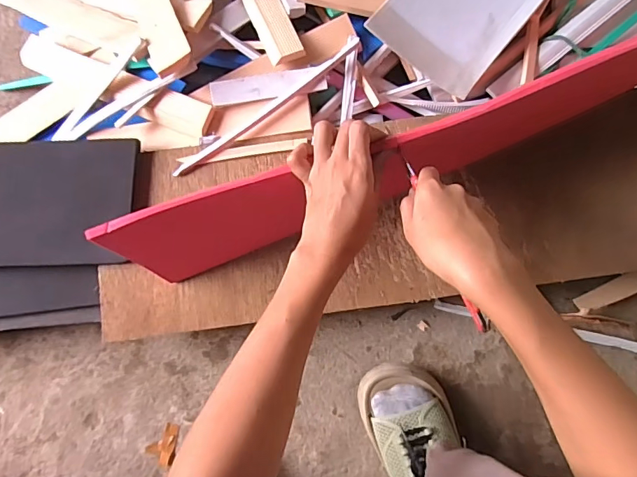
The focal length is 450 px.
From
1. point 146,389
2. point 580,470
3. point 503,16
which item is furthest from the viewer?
point 146,389

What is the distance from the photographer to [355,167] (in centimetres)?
37.0

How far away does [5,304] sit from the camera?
591 millimetres

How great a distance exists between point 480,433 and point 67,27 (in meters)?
0.784

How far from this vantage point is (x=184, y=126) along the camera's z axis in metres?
0.580

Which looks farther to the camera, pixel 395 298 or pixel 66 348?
pixel 66 348

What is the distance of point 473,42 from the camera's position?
1.755 ft

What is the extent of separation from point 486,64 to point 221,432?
0.485m

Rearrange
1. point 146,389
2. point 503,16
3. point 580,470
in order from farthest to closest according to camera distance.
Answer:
1. point 146,389
2. point 503,16
3. point 580,470

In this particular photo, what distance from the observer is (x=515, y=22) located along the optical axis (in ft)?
1.735

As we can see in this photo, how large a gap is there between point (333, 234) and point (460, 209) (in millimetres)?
105

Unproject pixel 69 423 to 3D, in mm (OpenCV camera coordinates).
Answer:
(-312, 231, 625)

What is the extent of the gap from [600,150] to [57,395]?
2.490ft

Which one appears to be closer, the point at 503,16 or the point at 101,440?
the point at 503,16

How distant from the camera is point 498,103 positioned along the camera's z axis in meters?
0.387

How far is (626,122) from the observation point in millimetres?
525

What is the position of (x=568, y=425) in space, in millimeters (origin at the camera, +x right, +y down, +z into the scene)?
(153, 113, 273)

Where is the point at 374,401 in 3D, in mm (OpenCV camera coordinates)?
(70, 194, 559)

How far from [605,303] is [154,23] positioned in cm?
67.4

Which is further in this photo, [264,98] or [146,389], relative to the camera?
[146,389]

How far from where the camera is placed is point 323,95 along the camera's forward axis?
584mm

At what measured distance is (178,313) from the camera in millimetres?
556

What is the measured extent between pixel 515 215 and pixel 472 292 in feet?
0.945
